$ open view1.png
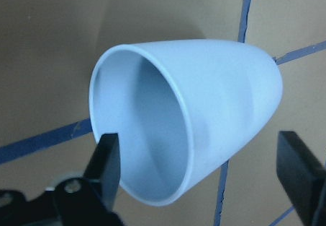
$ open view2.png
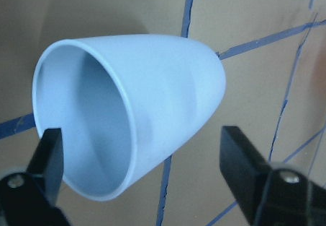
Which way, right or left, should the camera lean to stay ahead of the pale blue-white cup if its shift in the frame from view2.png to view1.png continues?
Right
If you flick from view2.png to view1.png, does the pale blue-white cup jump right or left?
Right
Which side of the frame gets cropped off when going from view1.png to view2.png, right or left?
Left
